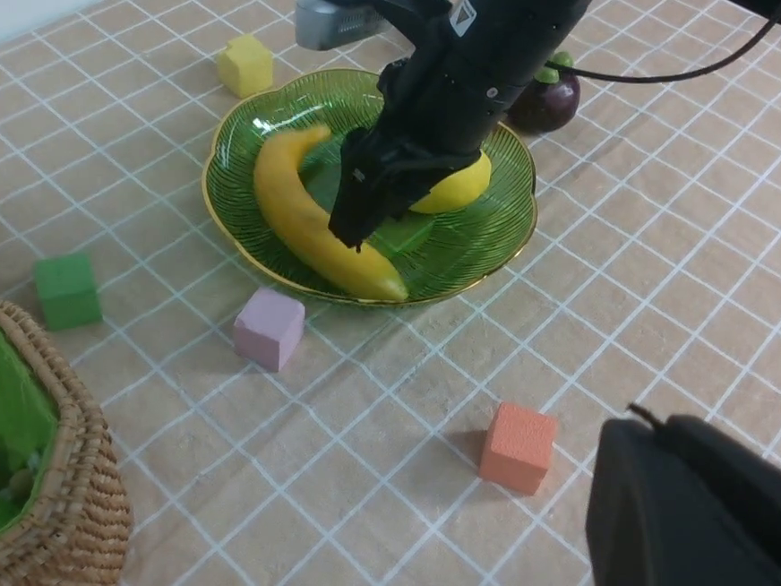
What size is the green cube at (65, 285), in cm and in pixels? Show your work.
Actual size ≈ 4.7 cm
Edges: (60, 257), (74, 326)
Apparent size = √((74 - 60)² + (326 - 257)²) = 70 px
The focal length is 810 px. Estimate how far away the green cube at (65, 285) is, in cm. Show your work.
Distance from the camera = focal length × actual size / apparent size = 810 × 4.7 / 70 = 54.4 cm
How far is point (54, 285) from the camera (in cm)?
52.5
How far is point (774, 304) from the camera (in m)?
0.596
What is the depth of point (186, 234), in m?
0.604
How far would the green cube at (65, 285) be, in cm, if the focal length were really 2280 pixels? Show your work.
Distance from the camera = focal length × actual size / apparent size = 2280 × 4.7 / 70 = 153.1 cm
